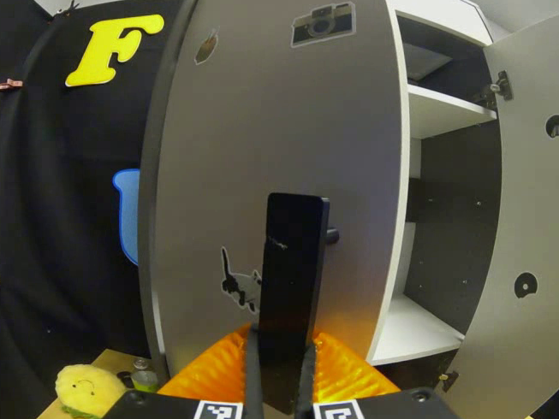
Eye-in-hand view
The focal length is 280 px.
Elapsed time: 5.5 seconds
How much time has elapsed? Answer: 5.5 seconds have elapsed.
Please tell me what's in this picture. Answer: A robot or hand-held gripper is holding a black slab-like object by a grey cabinet, with an open compartment of white shelves on the right and a yellow plush toy at the lower left.
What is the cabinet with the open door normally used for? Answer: Storing things
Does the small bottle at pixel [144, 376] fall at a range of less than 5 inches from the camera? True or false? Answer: False.
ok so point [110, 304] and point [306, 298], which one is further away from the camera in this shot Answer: Point [110, 304].
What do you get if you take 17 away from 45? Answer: Taking 17 away from 45 leaves 28.
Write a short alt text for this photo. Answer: A gripper with orange fingers holds a dark, flat object in front of a grey cabinet door with stickers on it.
